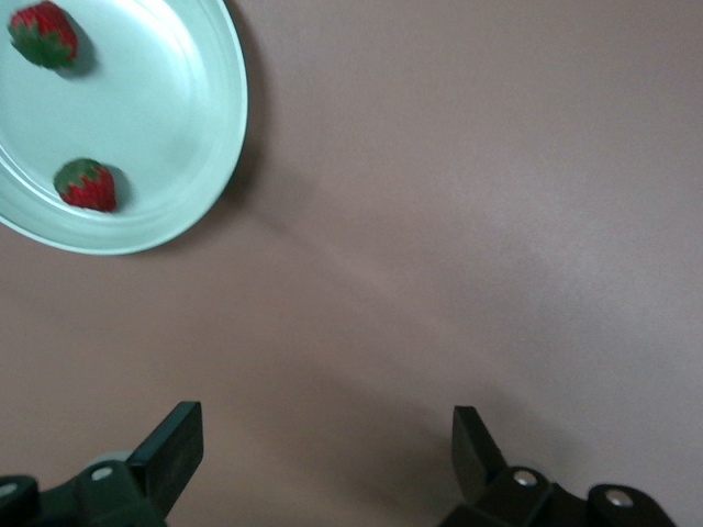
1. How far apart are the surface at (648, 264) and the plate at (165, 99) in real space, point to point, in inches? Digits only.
13.5
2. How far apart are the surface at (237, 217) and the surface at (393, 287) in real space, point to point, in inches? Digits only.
4.7
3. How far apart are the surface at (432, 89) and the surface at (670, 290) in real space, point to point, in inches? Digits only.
8.8
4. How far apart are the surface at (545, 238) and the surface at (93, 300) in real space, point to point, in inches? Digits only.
12.9
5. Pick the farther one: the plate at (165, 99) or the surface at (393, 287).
surface at (393, 287)
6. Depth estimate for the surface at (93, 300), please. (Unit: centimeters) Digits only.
31.0
